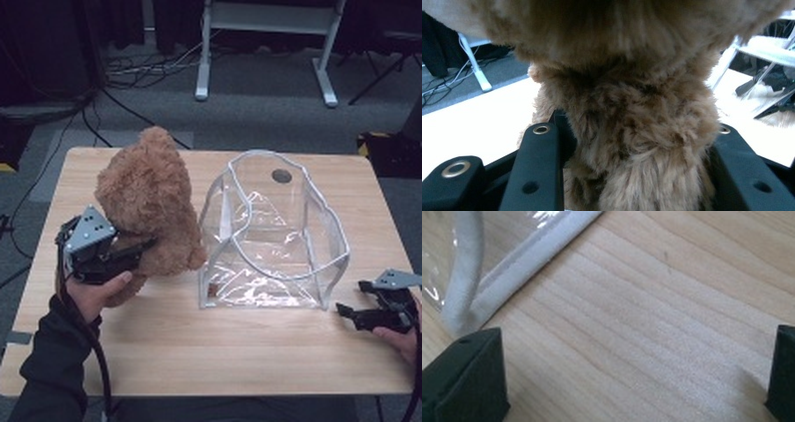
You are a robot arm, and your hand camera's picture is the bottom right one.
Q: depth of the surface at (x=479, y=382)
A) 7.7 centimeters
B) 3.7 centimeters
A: A
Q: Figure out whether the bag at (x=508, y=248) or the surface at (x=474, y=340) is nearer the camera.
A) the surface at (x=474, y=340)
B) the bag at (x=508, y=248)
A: A
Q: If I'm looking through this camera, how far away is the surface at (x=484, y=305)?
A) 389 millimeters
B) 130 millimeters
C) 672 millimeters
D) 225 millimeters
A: B
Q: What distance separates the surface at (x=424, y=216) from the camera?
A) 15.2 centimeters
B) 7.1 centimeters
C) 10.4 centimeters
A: A
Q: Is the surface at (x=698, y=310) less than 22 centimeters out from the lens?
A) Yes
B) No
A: A
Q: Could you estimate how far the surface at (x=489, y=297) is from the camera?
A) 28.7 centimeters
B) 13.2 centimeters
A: B
